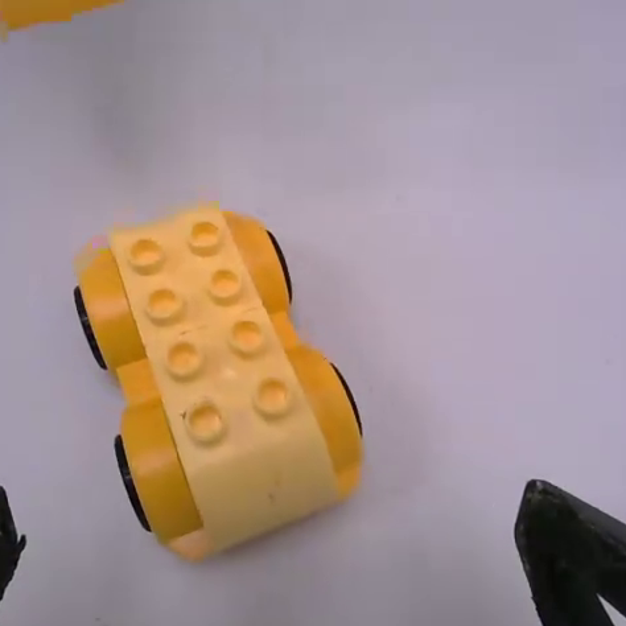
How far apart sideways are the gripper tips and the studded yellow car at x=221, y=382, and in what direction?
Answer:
0.4 inches left
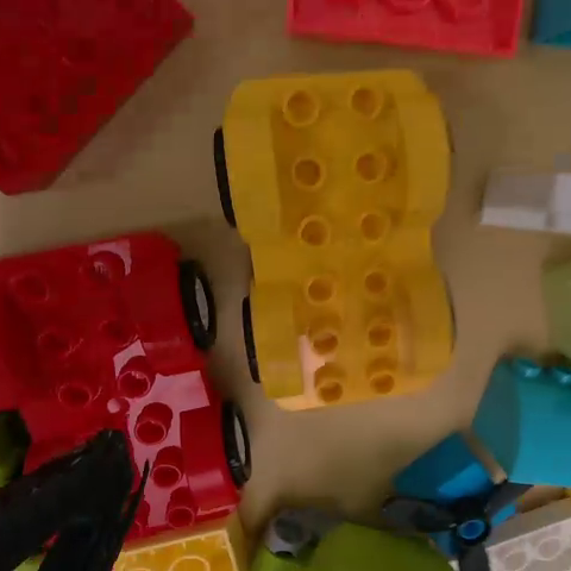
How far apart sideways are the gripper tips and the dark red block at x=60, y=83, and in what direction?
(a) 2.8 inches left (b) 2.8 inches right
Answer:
a
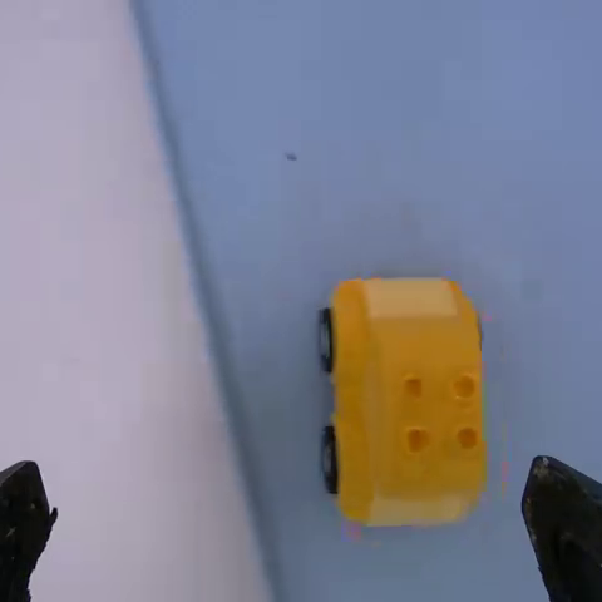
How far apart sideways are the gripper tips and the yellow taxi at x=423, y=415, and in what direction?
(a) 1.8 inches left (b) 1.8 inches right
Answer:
b
